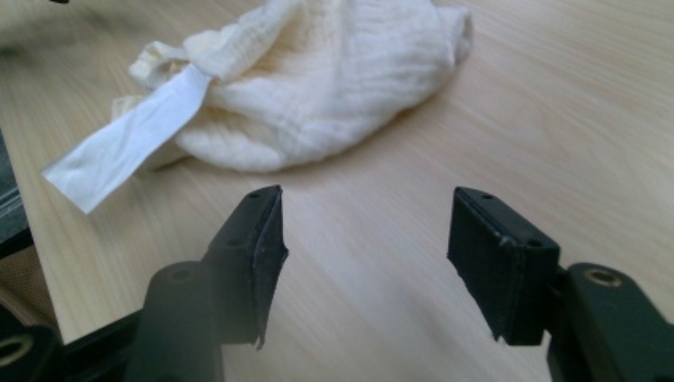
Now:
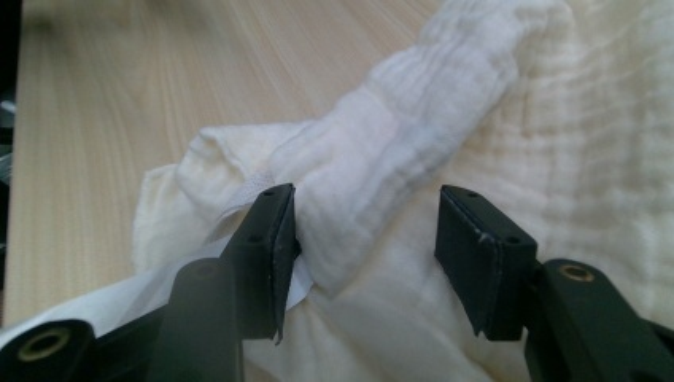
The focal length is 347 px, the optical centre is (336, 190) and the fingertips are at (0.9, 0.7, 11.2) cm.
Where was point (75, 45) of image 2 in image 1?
[35, 58]
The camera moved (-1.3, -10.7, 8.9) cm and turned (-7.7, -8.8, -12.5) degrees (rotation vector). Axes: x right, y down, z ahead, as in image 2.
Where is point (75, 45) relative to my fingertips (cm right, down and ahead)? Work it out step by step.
Match in image 1: (35, 58)
Lens distortion: small
With the camera's turn undone = (35, 58) rotated by (7.7, 8.8, 12.5) degrees = (138, -36)
Shift in y = -36 - 45 = -81 px
Pixels from centre = -36 - 190 = -226 px
Depth = (focal length × move down - pixels from centre × move ahead) / shift = (347 × (-10.7) - (-226) × 8.9) / (-81) = (-3712.9 - (-2011.4)) / (-81) = -1701.5 / (-81) = 21.0 cm
Right of the camera ≈ -16.0 cm
Down from the camera ≈ -8.9 cm
From the fingertips = (right, down, depth) - fingertips = (-16.0, -8.9, 21.0) - (0.9, 0.7, 11.2) = (-16.9, -9.6, 9.8) cm
Would closing now pinch that exact spot? no
